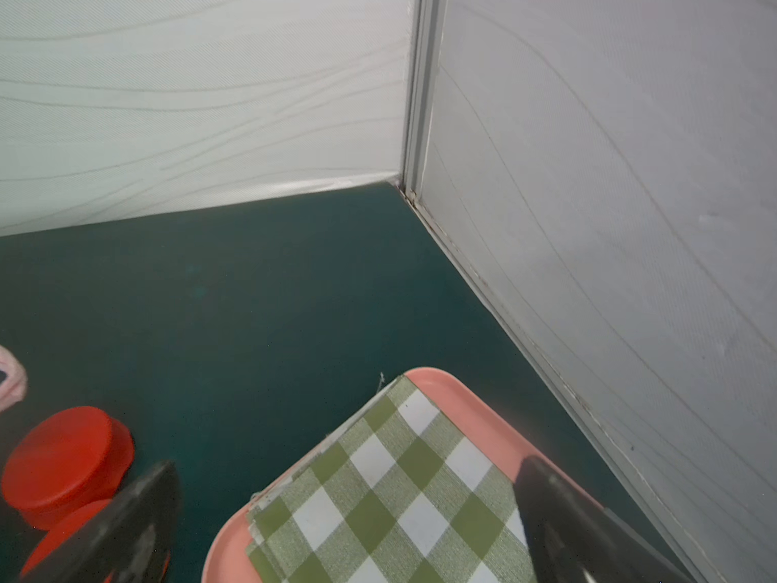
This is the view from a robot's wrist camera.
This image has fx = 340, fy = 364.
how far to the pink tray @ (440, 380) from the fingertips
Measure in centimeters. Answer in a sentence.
From the end effector fingertips to the pink tray @ (440, 380) it is 22.5cm.
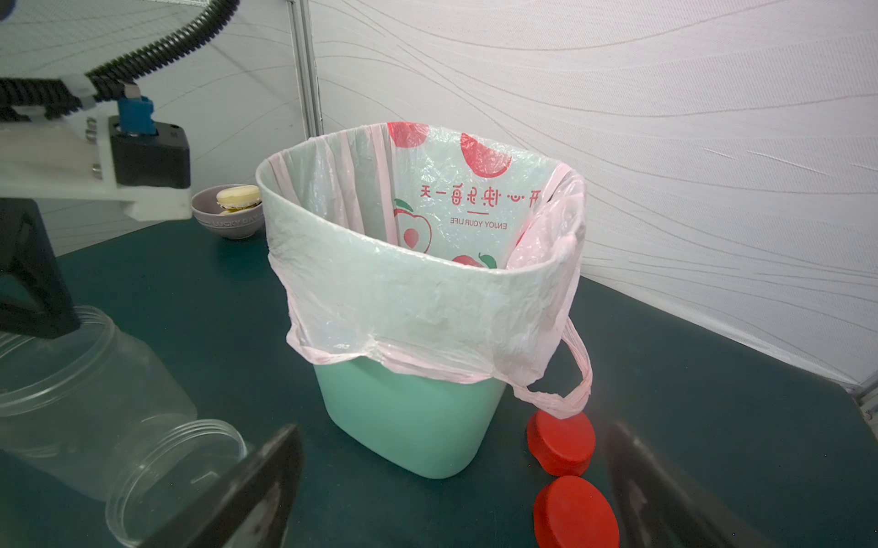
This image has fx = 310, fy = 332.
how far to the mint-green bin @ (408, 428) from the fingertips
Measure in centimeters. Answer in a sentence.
From the end effector fingertips to the mint-green bin @ (408, 428) it is 19.2cm.
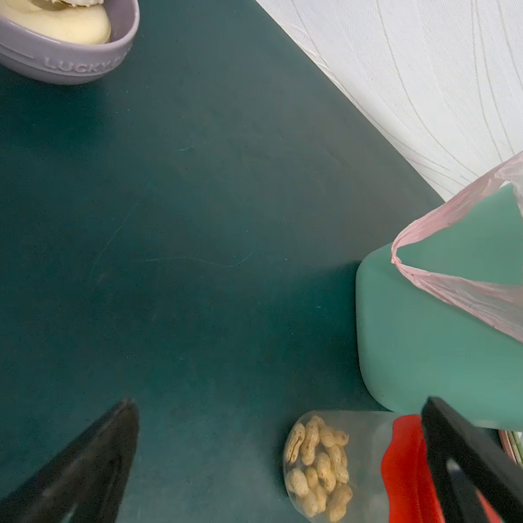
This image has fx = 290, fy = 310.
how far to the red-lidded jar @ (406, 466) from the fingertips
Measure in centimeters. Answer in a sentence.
From the end effector fingertips to the red-lidded jar @ (406, 466) it is 10.7cm.
